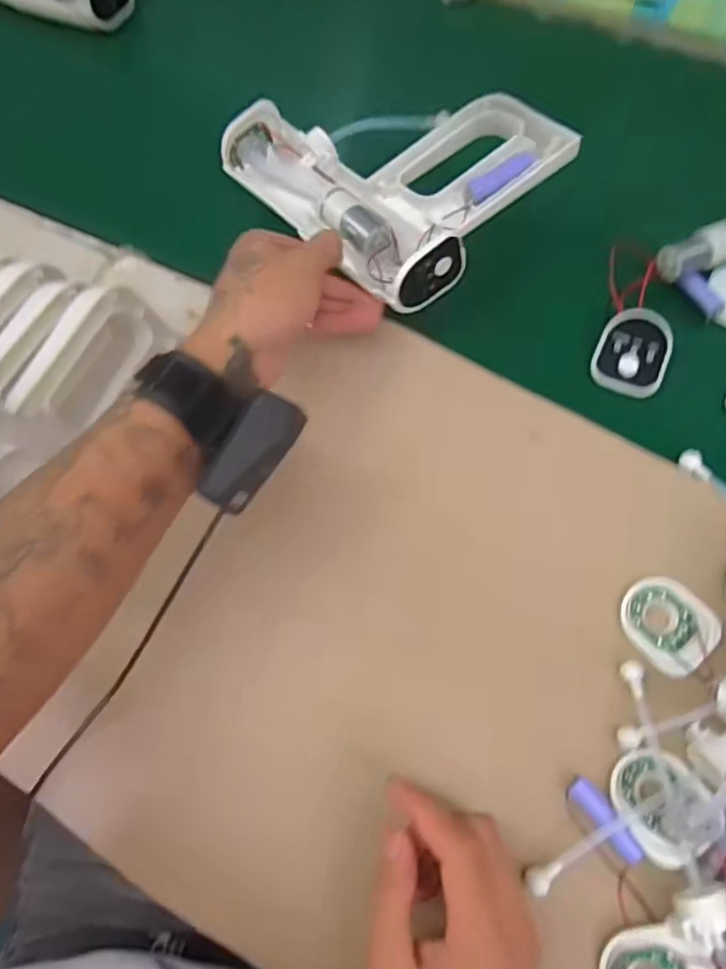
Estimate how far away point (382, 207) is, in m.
0.452
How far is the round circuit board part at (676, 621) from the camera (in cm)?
40.9
